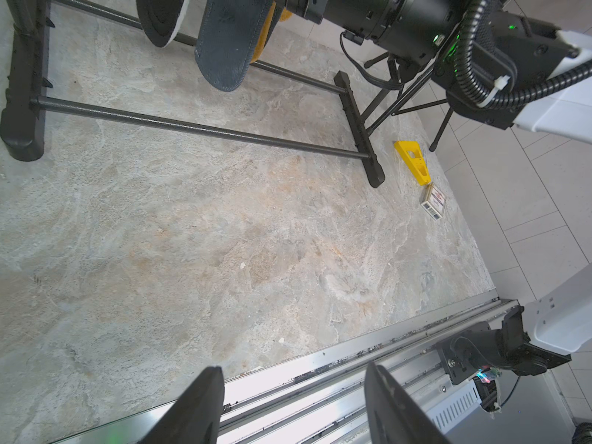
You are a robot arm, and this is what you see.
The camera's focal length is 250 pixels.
[INFO] point (125, 214) depth (from camera) (centimeters): 30
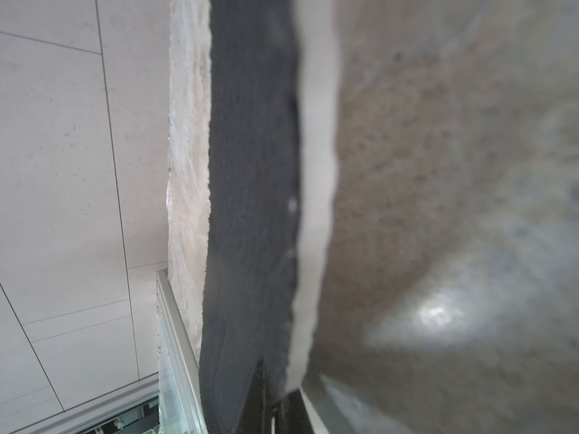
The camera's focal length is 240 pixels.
[INFO] point (95, 203) depth (from camera) (centimeters): 28
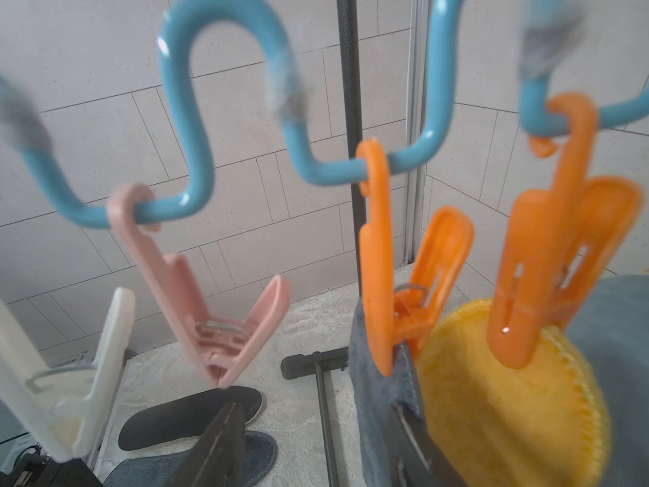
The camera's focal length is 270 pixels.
[INFO] point (171, 430) depth (from camera) (centimeters): 43
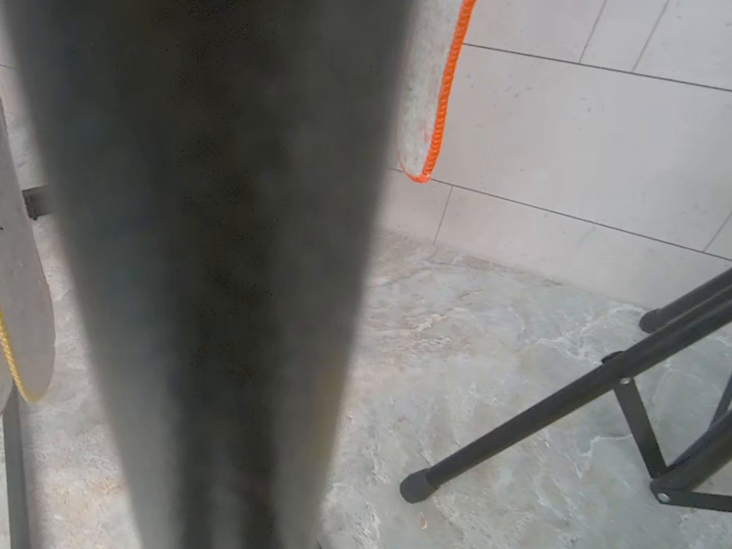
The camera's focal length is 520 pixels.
[INFO] point (706, 220) depth (from camera) (centimeters): 55
